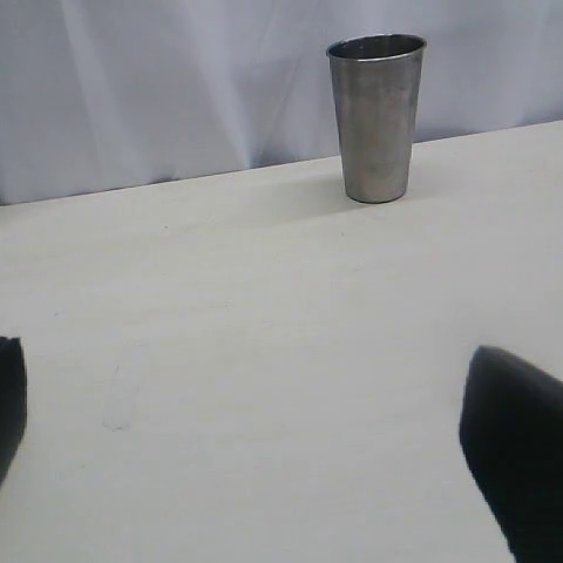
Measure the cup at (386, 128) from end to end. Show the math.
Actual size ≈ 15.6 cm
Edge pixels: (375, 36), (396, 198)
Apparent size = √((396 − 375)² + (198 − 36)²) = 163 px
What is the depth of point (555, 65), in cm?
65.4
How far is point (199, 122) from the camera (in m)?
0.641
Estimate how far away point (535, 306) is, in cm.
40.3
